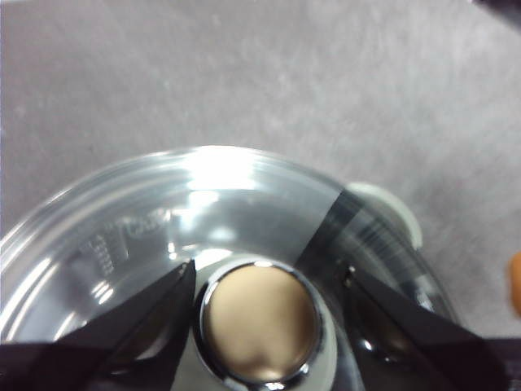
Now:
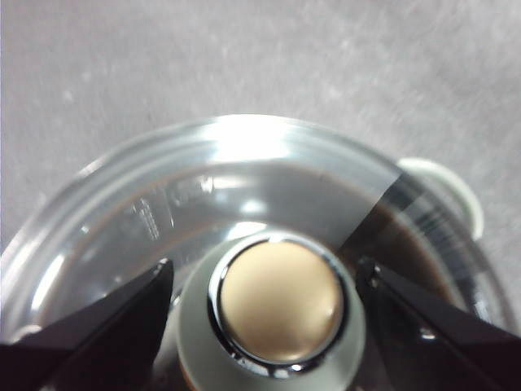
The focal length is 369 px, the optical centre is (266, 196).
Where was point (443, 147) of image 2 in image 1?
[375, 170]
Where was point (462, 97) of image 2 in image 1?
[388, 125]
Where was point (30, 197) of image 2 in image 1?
out of view
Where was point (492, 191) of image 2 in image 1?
[421, 207]
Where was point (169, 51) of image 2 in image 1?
[110, 84]
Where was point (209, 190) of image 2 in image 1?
[167, 219]
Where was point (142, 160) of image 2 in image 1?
[99, 193]
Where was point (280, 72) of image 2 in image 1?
[223, 104]
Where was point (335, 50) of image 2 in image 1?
[273, 83]
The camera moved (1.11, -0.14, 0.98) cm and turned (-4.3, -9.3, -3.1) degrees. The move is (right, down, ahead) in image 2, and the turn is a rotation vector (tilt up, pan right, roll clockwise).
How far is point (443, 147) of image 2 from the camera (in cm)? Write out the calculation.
In image 1: (375, 170)
Lens distortion: small
Corrected for the turn = (375, 170) rotated by (4.3, 9.3, 3.1) degrees = (447, 147)
Shift in x = 447 - 443 = 4 px, too small to triangulate
Depth by eye ~ 40.8 cm
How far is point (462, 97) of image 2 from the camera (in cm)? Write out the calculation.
In image 1: (388, 125)
Lens distortion: small
Corrected for the turn = (388, 125) rotated by (4.3, 9.3, 3.1) degrees = (467, 99)
Shift in x = 467 - 462 = 5 px, too small to triangulate
Depth by eye ~ 44.9 cm
